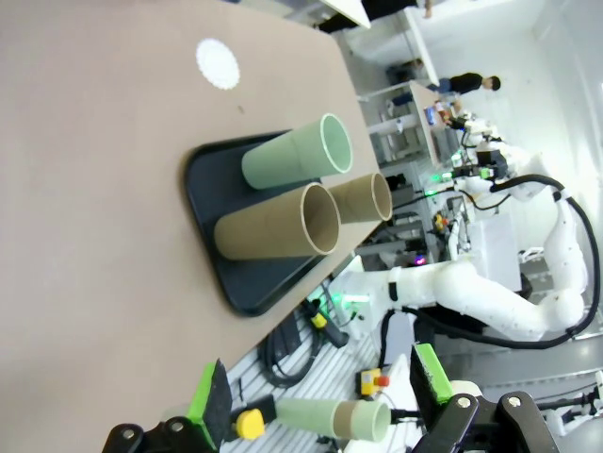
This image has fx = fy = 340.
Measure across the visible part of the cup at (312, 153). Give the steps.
Physical span ≈ 17.0 cm
Endpoints: (249, 183), (348, 137)
Span in the image = sqrt((348 - 249)^2 + (183 - 137)^2) = 109 px
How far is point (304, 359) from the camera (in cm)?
83.1
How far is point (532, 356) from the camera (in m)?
2.97
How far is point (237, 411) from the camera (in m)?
0.61
